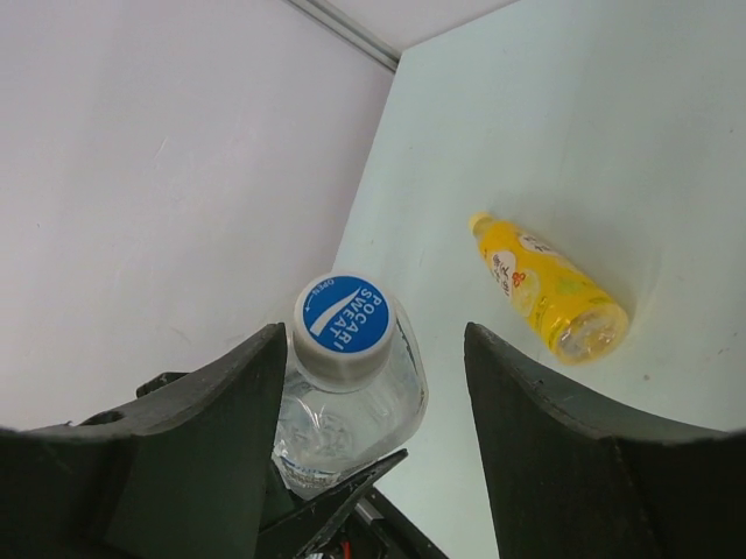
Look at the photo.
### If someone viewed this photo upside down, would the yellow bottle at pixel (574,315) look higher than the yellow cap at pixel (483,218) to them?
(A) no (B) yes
B

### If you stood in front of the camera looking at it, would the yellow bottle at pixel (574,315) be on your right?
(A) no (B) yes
A

